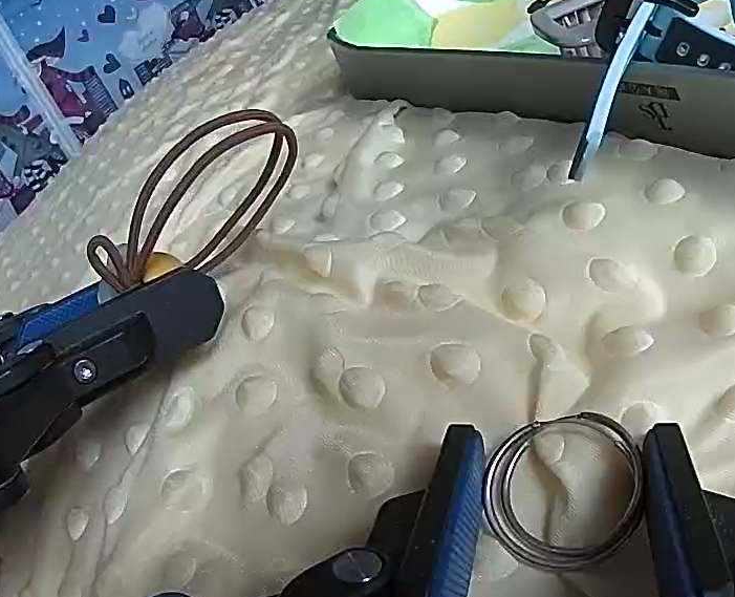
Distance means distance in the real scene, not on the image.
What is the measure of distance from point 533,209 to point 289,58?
273 millimetres

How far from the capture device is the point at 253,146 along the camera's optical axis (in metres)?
0.290

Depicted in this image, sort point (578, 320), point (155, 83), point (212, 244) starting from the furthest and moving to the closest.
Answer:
1. point (155, 83)
2. point (212, 244)
3. point (578, 320)

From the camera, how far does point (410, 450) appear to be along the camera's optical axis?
0.133 meters

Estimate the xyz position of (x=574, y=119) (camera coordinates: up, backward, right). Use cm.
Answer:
(5.6, -18.6, 6.2)

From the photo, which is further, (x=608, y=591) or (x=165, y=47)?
(x=165, y=47)

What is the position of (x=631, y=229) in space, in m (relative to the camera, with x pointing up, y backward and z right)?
(0.017, -0.146, 0.064)

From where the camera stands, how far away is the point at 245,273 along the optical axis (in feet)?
0.655

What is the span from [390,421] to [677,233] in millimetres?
81

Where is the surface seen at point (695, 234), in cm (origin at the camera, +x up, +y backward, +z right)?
(1.5, -13.9, 7.7)

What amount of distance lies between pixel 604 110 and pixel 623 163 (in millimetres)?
46

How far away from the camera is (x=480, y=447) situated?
115 mm

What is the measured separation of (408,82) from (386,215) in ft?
0.275

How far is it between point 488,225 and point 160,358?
0.091m

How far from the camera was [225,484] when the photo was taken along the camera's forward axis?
14.9cm

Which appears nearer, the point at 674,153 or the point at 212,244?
the point at 674,153

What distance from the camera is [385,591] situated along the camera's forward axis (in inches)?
3.09

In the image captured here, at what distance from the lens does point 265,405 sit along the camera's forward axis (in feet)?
0.515

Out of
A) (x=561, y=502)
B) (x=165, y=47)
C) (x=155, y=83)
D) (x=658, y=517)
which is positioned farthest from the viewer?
(x=165, y=47)

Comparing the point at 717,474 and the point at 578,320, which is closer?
the point at 717,474

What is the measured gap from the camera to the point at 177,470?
15.7cm

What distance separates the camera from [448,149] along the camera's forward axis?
0.691 ft

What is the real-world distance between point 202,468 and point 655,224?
0.417 ft
